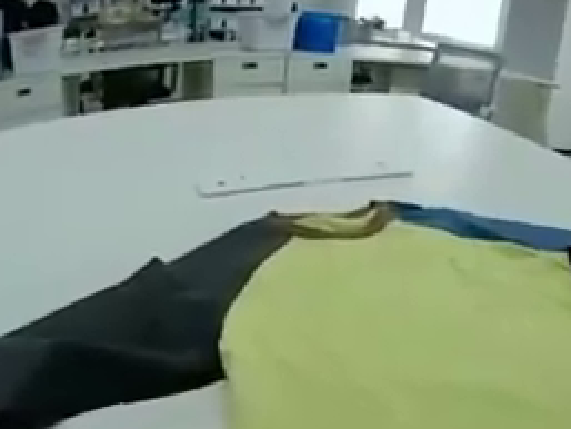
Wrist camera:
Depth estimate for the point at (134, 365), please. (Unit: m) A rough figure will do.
0.27 meters from the camera.
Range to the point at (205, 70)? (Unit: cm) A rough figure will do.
I'd estimate 251 centimeters.
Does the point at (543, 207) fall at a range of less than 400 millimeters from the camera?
nope
